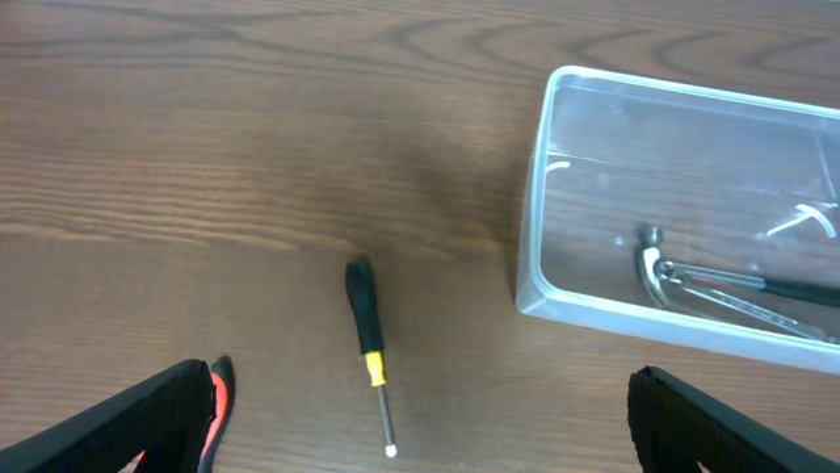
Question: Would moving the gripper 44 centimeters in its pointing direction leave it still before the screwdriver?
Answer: no

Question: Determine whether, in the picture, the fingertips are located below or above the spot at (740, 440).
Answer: above

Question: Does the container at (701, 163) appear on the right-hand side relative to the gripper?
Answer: yes

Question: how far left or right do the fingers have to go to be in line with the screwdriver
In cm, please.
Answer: left by 5.0 centimeters

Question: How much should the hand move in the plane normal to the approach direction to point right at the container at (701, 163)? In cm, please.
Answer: right by 26.6 centimeters, down by 4.2 centimeters

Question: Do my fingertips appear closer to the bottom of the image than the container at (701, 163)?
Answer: yes

